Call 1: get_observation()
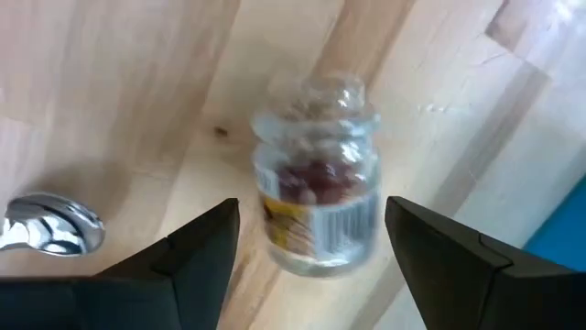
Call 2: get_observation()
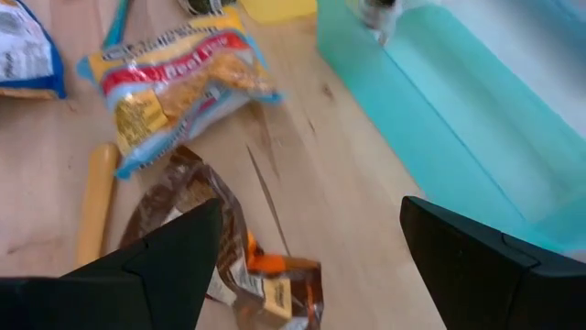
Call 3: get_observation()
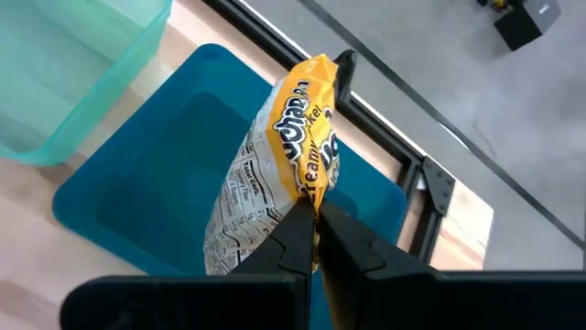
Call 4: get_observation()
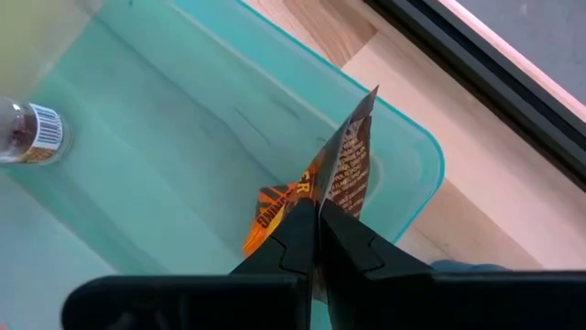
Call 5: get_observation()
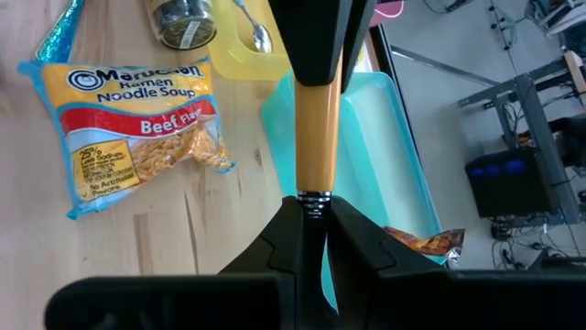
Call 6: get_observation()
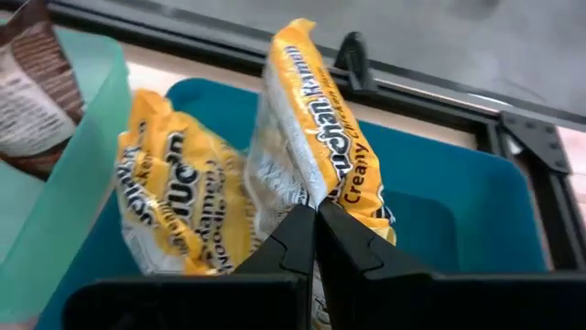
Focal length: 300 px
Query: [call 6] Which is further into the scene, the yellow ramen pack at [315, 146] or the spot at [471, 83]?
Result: The spot at [471, 83] is more distant.
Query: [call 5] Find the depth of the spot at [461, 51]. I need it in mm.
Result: It's 3275 millimetres away.
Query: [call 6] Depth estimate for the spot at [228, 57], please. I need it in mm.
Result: 293 millimetres, roughly.
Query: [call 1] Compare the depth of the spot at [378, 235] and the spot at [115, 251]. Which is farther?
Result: The spot at [378, 235], it's more distant.
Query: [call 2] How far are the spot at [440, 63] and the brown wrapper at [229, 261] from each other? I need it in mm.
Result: Approximately 273 millimetres.
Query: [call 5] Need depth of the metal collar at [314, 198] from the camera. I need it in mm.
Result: Maybe 99 millimetres.
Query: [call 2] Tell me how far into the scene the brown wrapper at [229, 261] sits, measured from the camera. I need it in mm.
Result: About 151 millimetres.
